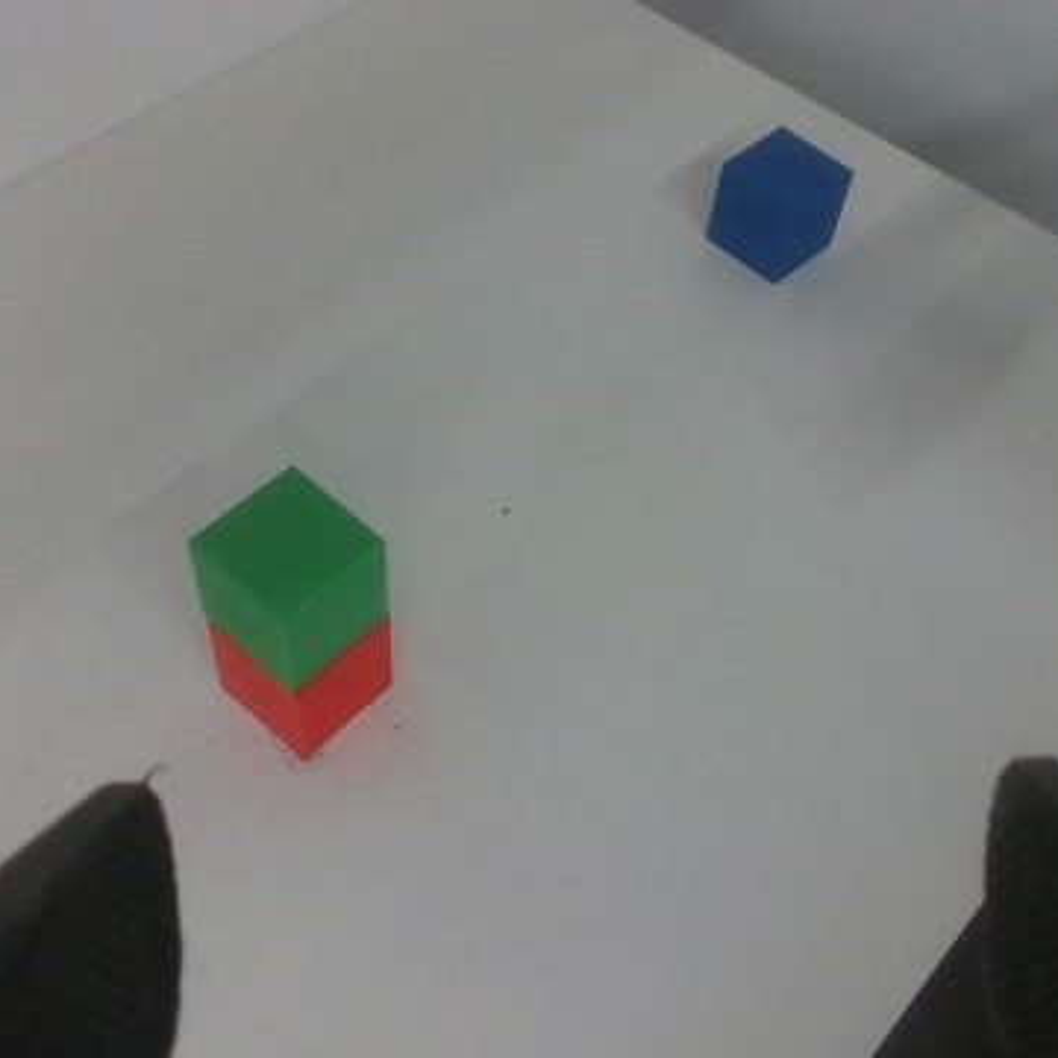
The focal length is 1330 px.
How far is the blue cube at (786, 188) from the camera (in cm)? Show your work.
Actual size ≈ 6.6 cm
Opposite edges: (741, 260), (812, 148)
Size in the image = √((812 - 741)² + (260 - 148)²) = 133 px
Depth = focal length · actual size / size in the image = 1330 · 6.6 / 133 = 66.0 cm
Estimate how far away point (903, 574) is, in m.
0.603
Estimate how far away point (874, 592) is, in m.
0.597
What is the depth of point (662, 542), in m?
0.607
